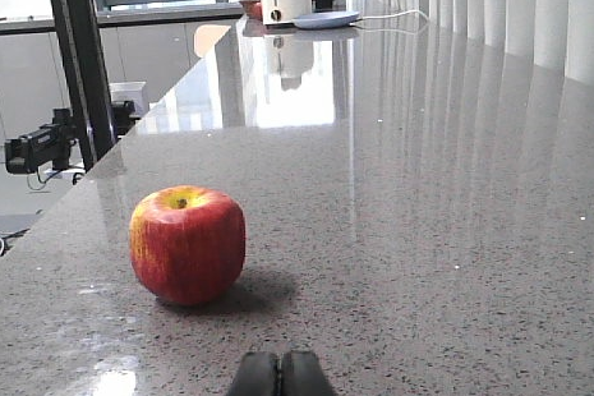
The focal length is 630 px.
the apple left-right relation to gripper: left
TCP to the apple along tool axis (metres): 0.230
